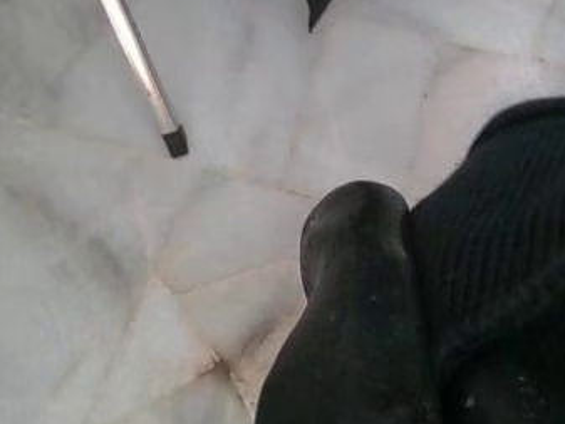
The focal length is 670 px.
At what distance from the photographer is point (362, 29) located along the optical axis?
0.850 meters

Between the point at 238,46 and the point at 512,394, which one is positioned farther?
the point at 238,46

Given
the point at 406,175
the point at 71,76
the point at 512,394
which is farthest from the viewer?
the point at 71,76

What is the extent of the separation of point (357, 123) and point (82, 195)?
33.9 centimetres

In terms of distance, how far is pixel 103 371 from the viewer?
763mm

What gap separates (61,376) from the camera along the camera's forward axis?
0.771 m

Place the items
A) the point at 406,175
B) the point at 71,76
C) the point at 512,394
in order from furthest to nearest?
the point at 71,76 → the point at 406,175 → the point at 512,394

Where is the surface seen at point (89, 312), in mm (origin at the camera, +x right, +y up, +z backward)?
(-212, -112, -789)

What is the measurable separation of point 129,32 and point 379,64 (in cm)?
29.5

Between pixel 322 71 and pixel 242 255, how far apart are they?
251 mm

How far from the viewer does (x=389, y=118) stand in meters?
0.799

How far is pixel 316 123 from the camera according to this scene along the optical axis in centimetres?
81.5

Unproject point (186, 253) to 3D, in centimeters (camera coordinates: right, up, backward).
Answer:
(-10.6, -4.7, -78.9)

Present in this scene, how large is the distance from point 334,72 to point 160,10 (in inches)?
10.23

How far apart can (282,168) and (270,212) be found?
0.182 feet

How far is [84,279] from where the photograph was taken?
80.4 centimetres

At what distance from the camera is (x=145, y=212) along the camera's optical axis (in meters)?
0.817

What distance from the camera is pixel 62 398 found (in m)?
0.763

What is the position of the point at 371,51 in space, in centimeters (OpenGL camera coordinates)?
(11.2, 20.1, -83.7)

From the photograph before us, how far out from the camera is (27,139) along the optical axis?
0.884 metres

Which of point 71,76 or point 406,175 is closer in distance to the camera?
point 406,175

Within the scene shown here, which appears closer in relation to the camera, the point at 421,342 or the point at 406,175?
the point at 421,342

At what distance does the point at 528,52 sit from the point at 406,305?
813 mm
